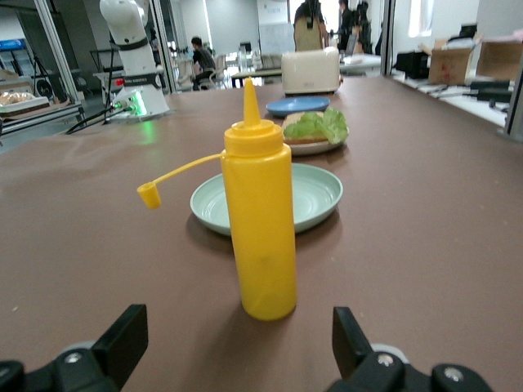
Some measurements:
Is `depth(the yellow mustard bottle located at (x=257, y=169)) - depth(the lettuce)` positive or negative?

Negative.

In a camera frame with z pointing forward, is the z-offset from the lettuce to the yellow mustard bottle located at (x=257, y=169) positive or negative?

Negative.

